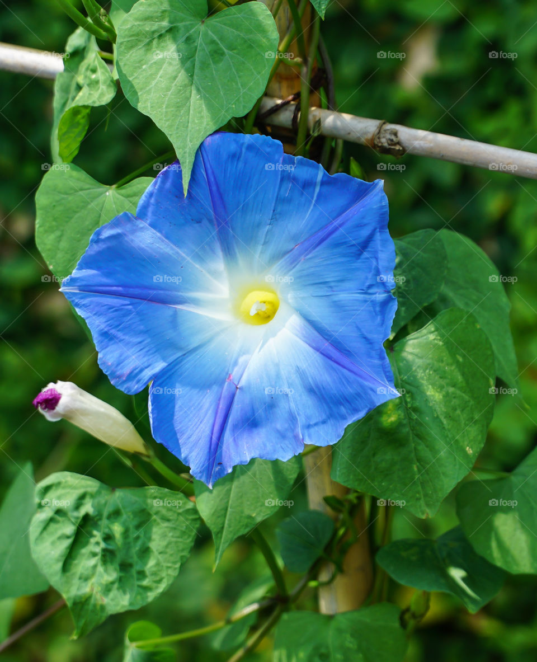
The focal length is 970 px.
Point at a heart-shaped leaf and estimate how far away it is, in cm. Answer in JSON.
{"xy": [425, 417], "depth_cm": 23.3}
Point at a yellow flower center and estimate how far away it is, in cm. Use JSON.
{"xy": [259, 307], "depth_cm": 23.6}
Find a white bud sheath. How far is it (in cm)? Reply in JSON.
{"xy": [89, 416], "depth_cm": 24.4}
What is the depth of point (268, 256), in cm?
22.8
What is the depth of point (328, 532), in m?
0.276
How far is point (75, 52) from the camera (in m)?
0.255
